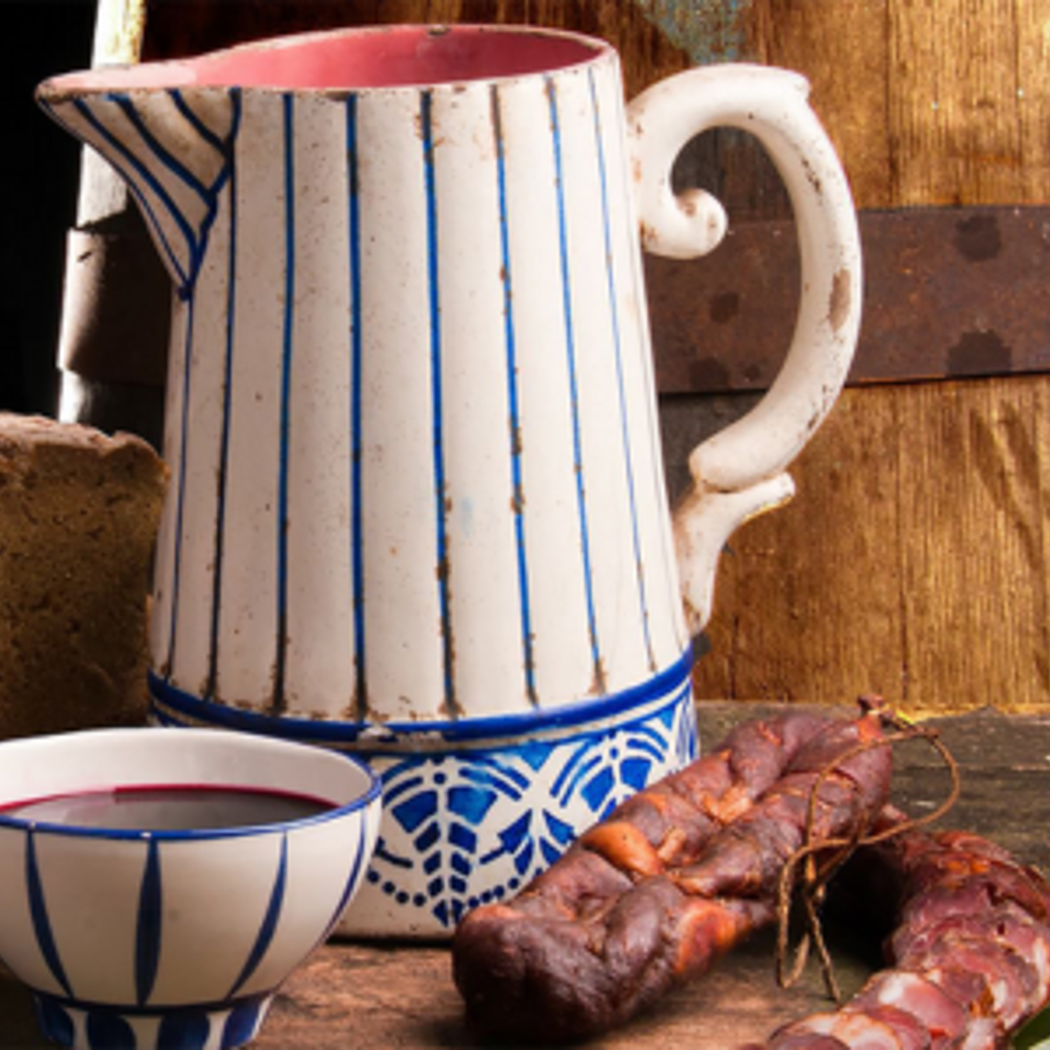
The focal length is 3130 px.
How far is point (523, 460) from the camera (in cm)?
80.0
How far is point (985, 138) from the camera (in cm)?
96.5
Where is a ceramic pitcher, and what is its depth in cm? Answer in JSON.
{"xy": [446, 418], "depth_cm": 79.7}
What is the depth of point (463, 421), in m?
0.80
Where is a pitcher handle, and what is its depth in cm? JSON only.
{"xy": [820, 320], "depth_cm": 84.0}
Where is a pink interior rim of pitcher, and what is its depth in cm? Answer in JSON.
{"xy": [358, 61], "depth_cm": 87.6}
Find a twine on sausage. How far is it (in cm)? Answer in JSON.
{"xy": [838, 852], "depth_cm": 79.7}
